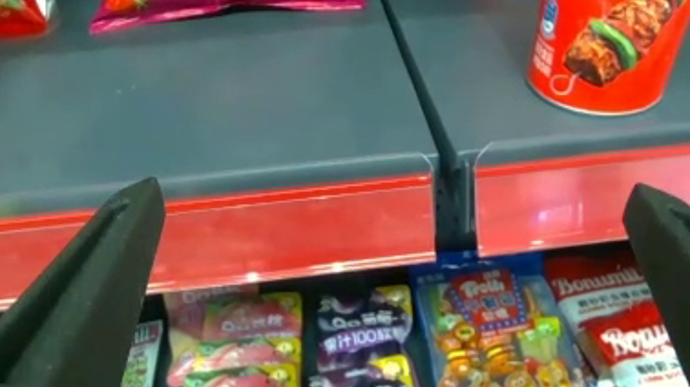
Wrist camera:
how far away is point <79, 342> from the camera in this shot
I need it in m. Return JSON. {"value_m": 0.083}
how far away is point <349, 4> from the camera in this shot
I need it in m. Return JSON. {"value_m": 0.384}
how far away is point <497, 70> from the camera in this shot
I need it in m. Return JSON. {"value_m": 0.315}
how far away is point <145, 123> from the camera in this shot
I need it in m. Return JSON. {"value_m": 0.292}
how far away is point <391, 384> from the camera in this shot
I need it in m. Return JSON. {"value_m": 0.618}
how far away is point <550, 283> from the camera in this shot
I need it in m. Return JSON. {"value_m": 0.713}
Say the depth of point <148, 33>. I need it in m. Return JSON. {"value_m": 0.371}
